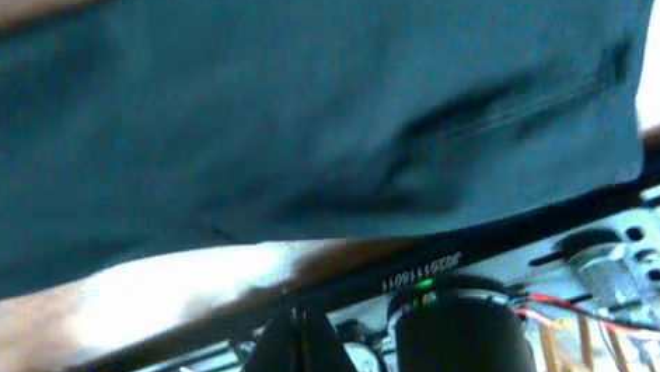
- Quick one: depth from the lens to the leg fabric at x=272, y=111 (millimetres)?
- Close to 192 mm.
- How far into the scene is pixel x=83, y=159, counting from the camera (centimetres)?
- It's 21 cm away.
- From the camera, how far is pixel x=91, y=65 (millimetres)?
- That's 176 mm.
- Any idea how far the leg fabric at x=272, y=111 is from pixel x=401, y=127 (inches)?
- Around 2 in, point to point.
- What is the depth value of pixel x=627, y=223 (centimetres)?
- I'd estimate 19 cm.
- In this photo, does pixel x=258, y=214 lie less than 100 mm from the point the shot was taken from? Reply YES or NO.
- NO
